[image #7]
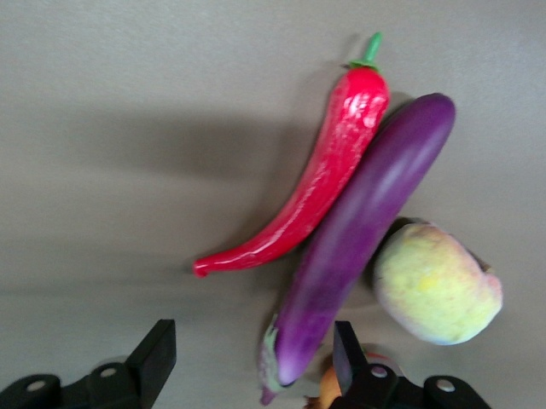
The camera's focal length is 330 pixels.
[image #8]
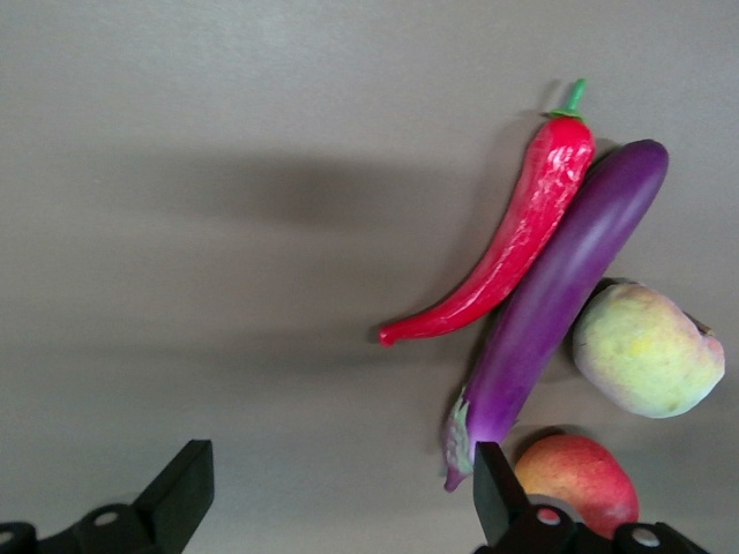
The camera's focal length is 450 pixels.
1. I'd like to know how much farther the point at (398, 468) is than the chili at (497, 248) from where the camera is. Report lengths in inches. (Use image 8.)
2.6 inches more distance.
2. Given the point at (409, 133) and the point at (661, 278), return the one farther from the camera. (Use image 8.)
The point at (661, 278) sits farther back.
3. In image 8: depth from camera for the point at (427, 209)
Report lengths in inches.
Somewhere near 9.6 inches.
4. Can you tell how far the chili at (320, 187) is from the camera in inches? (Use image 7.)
About 7.3 inches.
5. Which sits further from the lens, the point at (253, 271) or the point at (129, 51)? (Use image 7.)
The point at (253, 271) is the farther one.
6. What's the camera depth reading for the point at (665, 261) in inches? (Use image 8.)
Somewhere near 11.2 inches.
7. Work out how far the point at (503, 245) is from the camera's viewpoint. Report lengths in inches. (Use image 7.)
I'd say 10.6 inches.
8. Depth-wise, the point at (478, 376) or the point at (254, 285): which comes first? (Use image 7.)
The point at (254, 285) is nearer the lens.
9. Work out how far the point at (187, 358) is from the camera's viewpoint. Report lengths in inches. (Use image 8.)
That's 9.9 inches.
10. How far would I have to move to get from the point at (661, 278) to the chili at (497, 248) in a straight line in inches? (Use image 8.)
They're about 5.1 inches apart.
